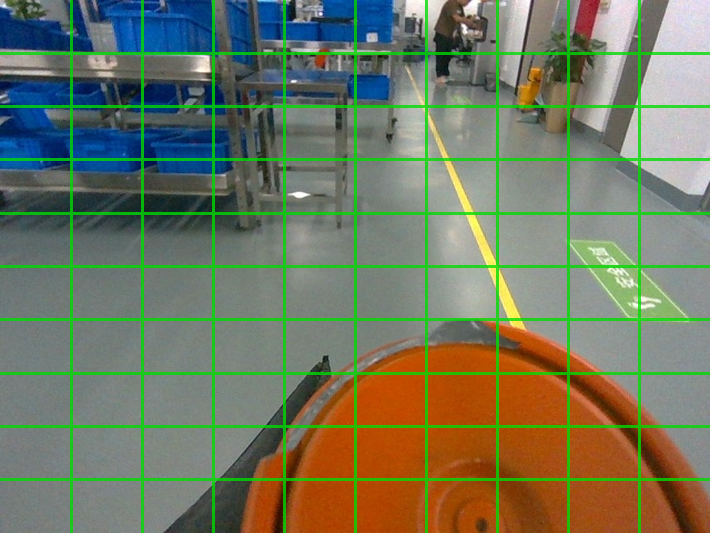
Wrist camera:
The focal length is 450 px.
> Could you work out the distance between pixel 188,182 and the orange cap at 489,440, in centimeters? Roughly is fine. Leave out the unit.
240
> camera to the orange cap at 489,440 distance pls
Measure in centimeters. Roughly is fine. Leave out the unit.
9
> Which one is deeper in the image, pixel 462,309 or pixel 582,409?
pixel 462,309
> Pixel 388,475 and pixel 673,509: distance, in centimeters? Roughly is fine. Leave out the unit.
5
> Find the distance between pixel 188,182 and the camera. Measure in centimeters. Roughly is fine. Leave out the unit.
225
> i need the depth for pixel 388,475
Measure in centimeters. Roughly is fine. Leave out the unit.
8
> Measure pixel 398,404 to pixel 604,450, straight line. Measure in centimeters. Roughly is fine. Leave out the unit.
4
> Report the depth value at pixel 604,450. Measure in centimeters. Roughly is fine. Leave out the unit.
8
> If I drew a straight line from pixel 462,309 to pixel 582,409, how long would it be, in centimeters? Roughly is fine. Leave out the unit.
187
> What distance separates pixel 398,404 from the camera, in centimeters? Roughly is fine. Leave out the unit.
9
